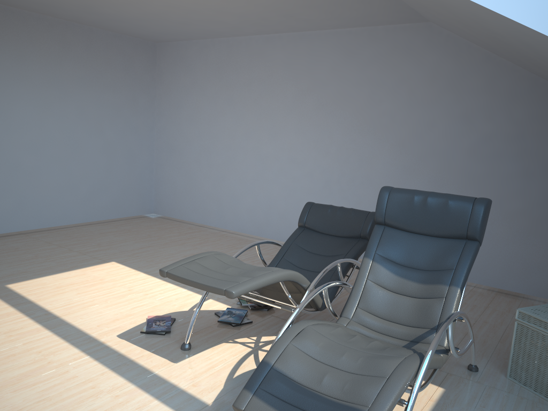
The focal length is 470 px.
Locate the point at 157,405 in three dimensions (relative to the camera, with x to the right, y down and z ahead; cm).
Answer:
(-67, 115, 272)

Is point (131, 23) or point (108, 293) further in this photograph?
point (131, 23)

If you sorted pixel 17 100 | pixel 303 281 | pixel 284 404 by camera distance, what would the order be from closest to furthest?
pixel 284 404, pixel 303 281, pixel 17 100

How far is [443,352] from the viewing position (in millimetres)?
2716

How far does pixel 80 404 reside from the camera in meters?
2.68

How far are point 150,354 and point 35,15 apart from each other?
16.8 feet

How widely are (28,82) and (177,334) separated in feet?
14.7

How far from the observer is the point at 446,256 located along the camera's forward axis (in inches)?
121

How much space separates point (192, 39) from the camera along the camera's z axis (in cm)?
740

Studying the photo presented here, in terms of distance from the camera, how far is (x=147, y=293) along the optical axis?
14.8 ft

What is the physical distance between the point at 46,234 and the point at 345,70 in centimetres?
461

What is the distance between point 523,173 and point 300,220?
250 cm

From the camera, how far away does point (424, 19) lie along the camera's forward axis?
5.30 metres

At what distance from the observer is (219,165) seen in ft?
24.3

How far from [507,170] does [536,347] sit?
2492 mm

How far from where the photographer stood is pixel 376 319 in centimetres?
304

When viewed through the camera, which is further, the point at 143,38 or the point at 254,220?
the point at 143,38

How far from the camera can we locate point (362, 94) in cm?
595

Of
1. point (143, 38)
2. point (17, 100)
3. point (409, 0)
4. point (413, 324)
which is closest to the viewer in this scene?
point (413, 324)

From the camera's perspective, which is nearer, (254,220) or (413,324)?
(413,324)

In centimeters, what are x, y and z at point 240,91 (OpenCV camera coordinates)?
(-50, -169, 704)

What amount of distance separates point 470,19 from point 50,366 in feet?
12.0

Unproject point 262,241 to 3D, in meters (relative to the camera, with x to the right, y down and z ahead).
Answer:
(-0.10, 0.31, 4.04)
